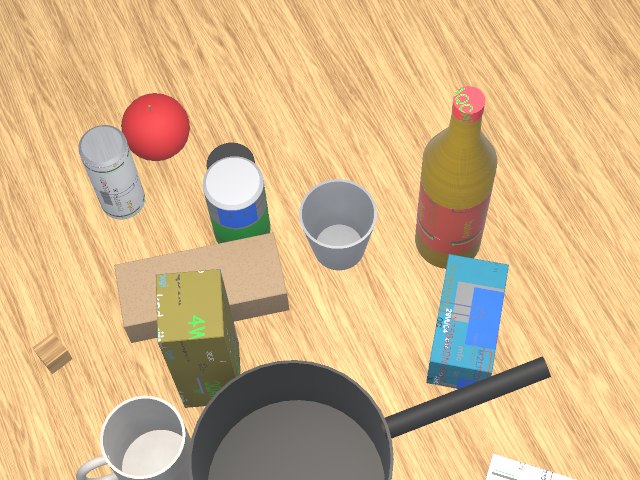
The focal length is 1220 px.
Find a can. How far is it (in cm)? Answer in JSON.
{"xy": [112, 171], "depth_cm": 132.3}
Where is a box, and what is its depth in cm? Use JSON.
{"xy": [240, 271], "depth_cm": 134.0}
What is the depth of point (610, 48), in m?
1.513
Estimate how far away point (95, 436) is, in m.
1.316
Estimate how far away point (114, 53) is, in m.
1.531
